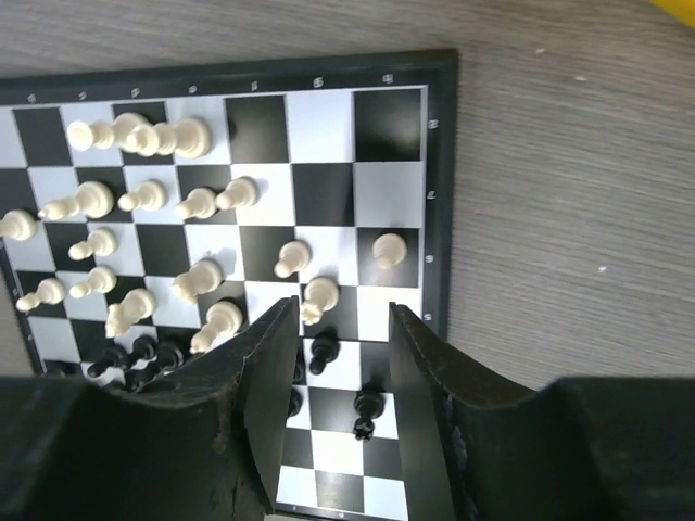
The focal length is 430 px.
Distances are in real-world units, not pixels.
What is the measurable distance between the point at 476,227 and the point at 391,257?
48 mm

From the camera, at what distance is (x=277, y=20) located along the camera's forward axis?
0.201 metres

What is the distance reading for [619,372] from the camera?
224mm

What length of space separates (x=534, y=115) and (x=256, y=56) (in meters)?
0.136

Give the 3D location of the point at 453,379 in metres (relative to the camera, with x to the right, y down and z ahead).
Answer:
(0.019, 0.022, 0.079)

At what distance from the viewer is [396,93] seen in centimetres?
18.6

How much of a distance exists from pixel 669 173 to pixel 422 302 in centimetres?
12.6

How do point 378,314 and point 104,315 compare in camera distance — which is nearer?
point 378,314

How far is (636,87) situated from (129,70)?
0.246 meters

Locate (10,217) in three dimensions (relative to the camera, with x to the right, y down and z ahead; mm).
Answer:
(-195, -24, 242)

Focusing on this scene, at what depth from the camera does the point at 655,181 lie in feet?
0.629

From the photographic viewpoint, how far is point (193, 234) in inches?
9.02

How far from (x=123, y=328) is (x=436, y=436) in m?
0.212

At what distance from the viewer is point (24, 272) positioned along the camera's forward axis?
0.862ft

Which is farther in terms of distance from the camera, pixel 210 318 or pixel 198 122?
pixel 210 318

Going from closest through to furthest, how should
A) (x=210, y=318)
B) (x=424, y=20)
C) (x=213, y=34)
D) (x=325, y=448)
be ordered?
(x=424, y=20) → (x=213, y=34) → (x=210, y=318) → (x=325, y=448)

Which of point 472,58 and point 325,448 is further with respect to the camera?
point 325,448

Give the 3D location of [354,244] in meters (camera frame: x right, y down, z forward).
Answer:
(0.003, -0.008, 0.213)

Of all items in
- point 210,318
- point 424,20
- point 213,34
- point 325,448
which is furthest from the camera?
point 325,448

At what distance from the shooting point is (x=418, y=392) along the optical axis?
0.082 meters

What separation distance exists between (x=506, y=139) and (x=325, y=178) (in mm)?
87

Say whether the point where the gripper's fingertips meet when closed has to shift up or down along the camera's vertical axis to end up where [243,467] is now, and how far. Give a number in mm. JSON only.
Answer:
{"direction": "down", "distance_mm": 19}

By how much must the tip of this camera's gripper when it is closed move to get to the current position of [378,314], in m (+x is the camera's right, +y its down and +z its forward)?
(0.018, 0.010, 0.074)

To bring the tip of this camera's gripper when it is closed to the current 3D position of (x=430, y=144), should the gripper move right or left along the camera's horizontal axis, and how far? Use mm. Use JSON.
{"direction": "right", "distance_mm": 39}

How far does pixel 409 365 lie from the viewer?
0.306 ft

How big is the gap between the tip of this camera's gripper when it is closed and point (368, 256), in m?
0.068

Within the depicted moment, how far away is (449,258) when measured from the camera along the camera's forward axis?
20.7cm
